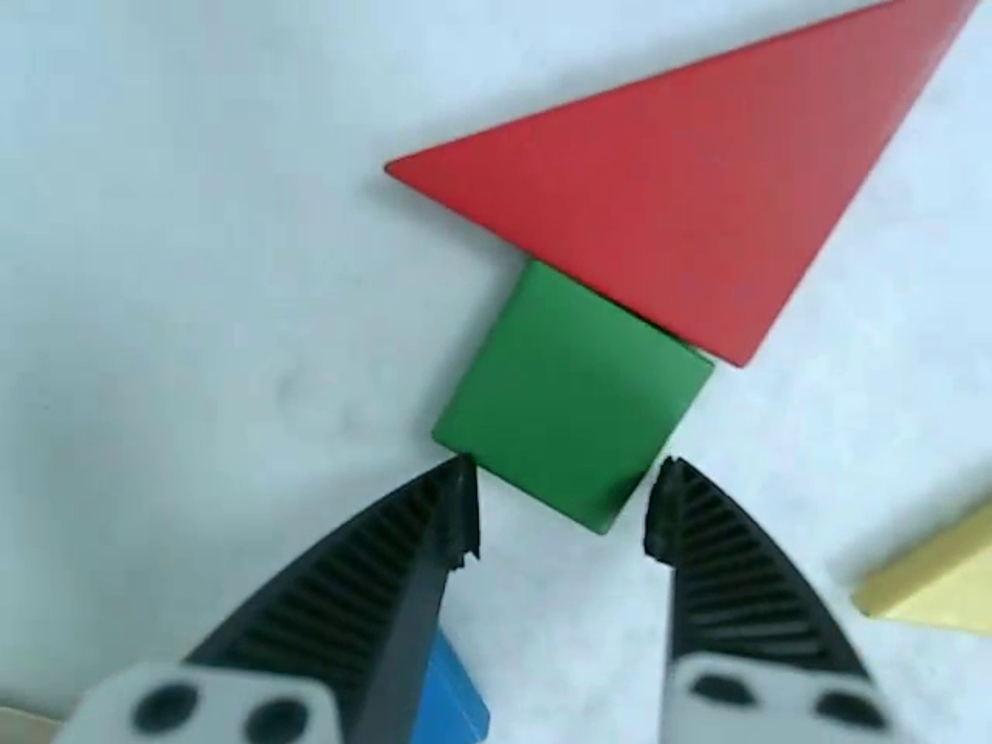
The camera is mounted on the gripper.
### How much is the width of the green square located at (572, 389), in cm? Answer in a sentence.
A gripper closing on the green square located at (572, 389) needs an opening of about 3.7 cm.

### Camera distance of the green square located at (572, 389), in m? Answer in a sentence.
The camera sees the green square located at (572, 389) at a depth of 0.125 m.

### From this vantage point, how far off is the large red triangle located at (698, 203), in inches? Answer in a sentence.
Looking through the camera, the large red triangle located at (698, 203) is about 4.7 in away.

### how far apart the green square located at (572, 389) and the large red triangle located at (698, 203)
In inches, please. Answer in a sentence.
In the real scene, the green square located at (572, 389) and the large red triangle located at (698, 203) are separated by 1.5 in, point to point.

